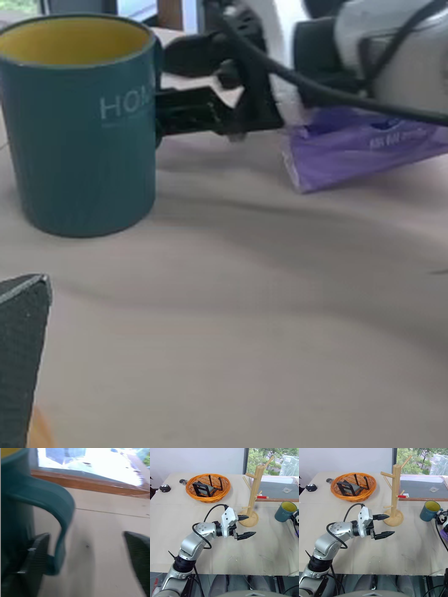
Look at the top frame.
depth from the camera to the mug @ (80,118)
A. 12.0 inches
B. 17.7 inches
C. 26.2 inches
A
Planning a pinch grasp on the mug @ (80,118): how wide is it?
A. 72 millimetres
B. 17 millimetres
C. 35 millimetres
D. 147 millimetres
A
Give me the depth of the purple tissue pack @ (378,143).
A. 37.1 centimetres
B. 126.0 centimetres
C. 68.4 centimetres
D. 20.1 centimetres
A
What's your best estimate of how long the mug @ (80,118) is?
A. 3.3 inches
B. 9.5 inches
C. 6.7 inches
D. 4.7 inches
D
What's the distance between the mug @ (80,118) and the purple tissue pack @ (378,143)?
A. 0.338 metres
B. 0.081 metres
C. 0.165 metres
C
